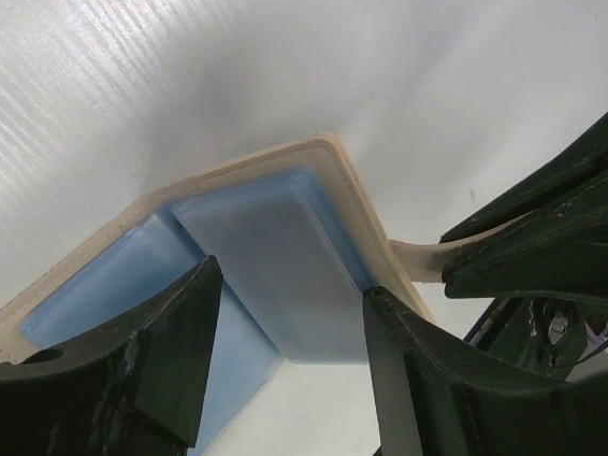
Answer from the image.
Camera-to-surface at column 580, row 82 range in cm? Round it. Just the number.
33
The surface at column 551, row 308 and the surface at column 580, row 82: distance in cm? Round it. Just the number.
18
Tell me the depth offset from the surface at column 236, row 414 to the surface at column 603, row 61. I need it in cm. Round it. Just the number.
15
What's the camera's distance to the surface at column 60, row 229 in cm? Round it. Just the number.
15
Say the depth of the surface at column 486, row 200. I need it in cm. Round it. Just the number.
28
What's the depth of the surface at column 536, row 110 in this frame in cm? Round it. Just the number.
30
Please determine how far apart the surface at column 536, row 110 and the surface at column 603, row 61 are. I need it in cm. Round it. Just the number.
10
